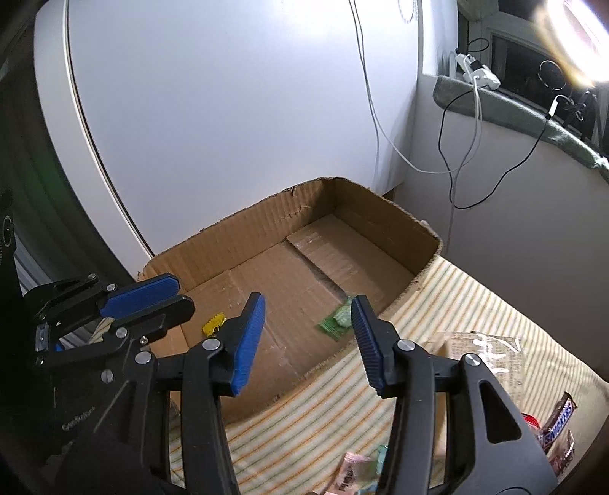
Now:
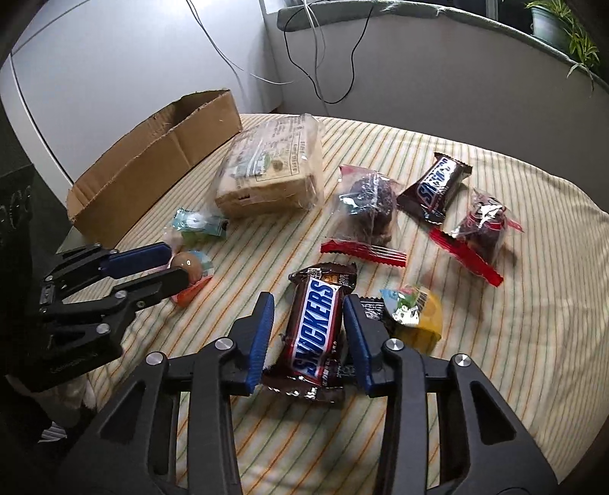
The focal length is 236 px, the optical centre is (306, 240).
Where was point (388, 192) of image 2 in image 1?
out of view
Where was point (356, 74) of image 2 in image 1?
[497, 191]
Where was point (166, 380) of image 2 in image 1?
on the gripper
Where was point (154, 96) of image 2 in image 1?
[285, 145]
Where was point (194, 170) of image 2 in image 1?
hidden
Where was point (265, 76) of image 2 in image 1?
[401, 149]
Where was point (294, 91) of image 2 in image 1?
[422, 176]
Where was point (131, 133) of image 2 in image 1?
[253, 209]
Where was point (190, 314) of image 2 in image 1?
out of view
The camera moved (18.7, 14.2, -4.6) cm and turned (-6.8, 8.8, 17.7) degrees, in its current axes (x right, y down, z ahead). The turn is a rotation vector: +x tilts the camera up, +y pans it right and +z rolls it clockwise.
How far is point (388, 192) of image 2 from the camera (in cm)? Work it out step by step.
Match in image 1: out of view, so can't triangulate
Depth by eye ≈ 14.6 cm
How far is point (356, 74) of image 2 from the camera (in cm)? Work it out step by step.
Match in image 1: (497, 191)
Lens distortion: too large to triangulate
Depth by eye ≈ 48.0 cm
